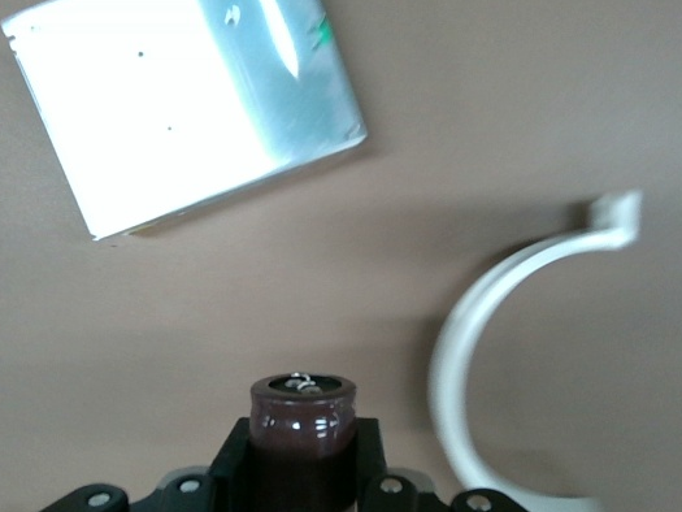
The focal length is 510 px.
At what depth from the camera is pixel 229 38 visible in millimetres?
217

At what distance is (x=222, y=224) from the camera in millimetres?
263

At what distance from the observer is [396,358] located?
0.274 meters

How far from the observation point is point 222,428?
0.276 meters

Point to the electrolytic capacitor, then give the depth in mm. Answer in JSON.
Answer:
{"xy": [302, 430], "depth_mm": 130}

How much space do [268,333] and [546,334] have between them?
152 mm

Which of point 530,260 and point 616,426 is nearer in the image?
point 530,260

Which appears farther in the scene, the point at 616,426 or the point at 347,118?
the point at 616,426

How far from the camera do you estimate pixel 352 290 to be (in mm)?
269

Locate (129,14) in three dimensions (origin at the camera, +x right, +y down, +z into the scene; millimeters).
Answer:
(-90, -102, 214)

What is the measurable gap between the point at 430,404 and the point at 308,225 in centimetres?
12.0

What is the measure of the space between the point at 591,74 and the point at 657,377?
170 mm

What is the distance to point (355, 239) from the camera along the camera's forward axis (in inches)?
10.48

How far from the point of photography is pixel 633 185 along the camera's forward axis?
26.7cm

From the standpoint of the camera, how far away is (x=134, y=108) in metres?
0.218

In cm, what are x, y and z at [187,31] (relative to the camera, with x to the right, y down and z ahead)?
(-6.5, -9.5, 21.6)

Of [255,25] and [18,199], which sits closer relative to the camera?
[255,25]

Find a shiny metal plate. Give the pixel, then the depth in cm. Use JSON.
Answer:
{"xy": [185, 87], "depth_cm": 21.8}

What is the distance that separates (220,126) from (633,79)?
0.687ft
